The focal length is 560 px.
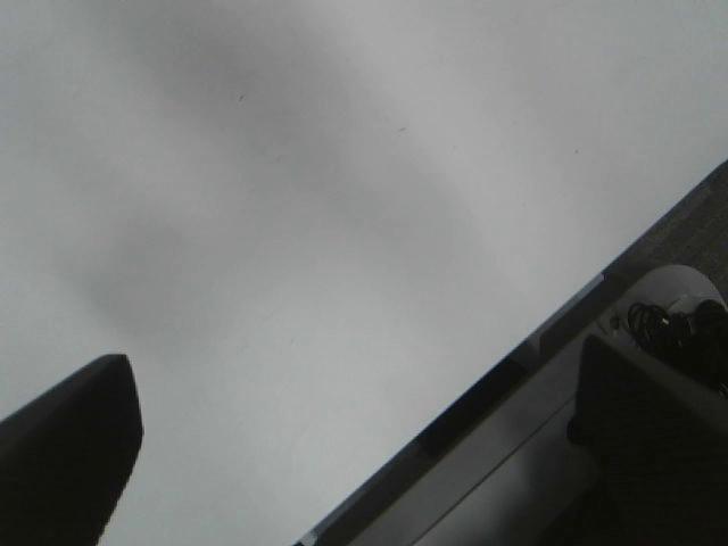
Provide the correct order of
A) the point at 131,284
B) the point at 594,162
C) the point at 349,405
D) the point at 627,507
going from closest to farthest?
the point at 627,507 < the point at 131,284 < the point at 349,405 < the point at 594,162

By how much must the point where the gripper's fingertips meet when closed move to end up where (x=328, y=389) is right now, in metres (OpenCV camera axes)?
(-0.014, 0.028, 0.116)

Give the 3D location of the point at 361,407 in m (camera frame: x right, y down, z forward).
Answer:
(0.000, 0.069, 0.241)

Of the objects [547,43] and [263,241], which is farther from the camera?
[547,43]

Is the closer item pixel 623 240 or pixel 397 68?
pixel 397 68

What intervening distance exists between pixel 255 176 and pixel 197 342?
70mm

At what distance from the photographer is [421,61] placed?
23.8 centimetres

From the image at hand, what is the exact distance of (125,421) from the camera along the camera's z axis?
11.4 cm

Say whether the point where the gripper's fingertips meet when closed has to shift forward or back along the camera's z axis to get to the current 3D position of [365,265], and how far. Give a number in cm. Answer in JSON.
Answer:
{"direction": "forward", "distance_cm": 11.6}

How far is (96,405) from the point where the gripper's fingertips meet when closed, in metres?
0.051

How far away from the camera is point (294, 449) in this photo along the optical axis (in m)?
0.236

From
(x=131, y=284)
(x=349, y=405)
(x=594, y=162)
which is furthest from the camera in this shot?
(x=594, y=162)

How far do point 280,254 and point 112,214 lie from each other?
0.065 m

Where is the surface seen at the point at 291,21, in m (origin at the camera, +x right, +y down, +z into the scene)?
(-0.028, -0.090, 0.223)

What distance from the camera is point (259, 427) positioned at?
0.232 m

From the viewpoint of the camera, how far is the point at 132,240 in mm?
215

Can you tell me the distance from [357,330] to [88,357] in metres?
0.105

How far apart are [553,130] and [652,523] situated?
191mm

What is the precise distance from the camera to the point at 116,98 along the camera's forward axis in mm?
211

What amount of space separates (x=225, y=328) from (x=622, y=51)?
0.217 metres

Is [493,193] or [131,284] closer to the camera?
[131,284]

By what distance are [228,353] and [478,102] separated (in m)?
0.150

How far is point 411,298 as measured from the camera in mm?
243

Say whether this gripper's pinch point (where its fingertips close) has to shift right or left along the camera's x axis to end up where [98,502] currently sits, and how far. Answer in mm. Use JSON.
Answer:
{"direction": "left", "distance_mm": 48}

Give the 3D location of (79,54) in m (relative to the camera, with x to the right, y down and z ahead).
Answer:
(-0.103, -0.071, 0.207)

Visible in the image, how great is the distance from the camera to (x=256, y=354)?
0.229m

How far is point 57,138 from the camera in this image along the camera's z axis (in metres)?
0.207
